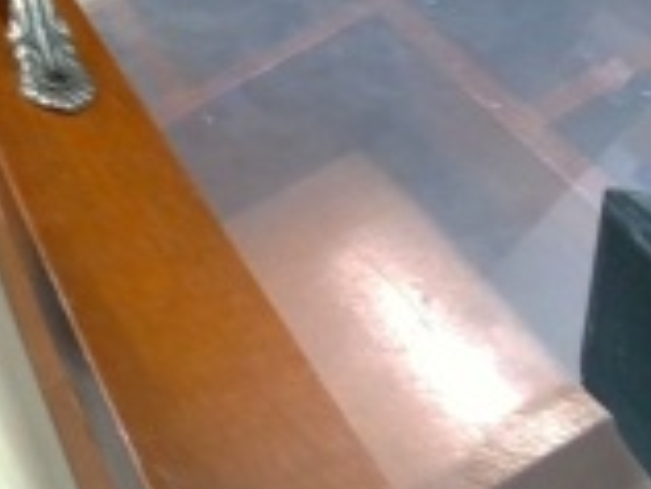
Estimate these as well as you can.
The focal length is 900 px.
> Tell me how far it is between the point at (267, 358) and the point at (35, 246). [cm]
2.7
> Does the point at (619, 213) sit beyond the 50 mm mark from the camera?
yes
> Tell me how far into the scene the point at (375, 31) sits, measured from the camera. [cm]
19.0
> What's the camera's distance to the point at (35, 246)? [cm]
9.4
